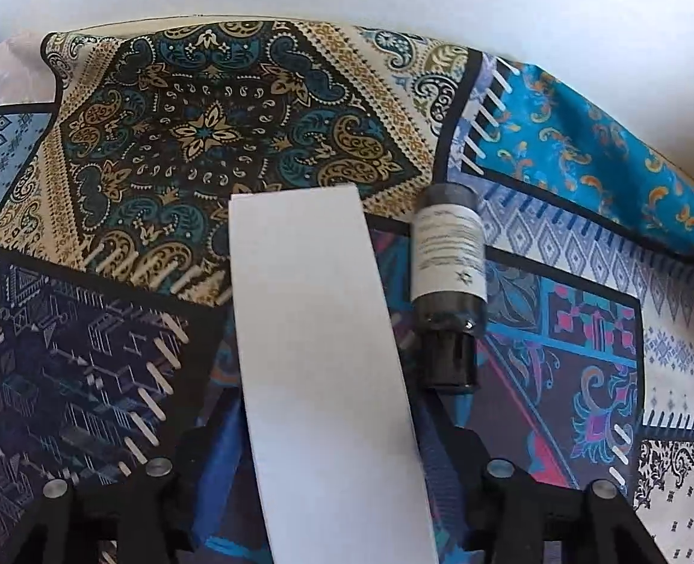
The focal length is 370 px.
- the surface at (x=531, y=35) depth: 12.0 cm
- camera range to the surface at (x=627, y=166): 13.3 cm
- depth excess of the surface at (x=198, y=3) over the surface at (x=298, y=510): 4.5 cm
